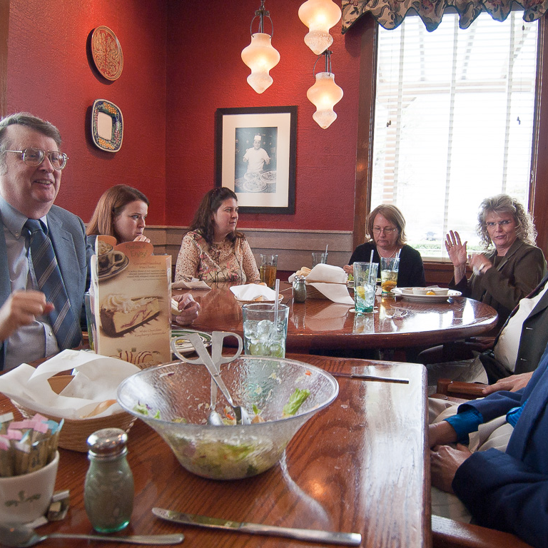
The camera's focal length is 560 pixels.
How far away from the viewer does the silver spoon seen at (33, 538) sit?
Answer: 550 mm
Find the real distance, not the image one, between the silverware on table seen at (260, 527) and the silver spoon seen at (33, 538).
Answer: 223 mm
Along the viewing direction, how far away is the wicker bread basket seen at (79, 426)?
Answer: 705 mm
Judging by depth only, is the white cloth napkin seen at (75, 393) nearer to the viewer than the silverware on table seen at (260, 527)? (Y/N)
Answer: N
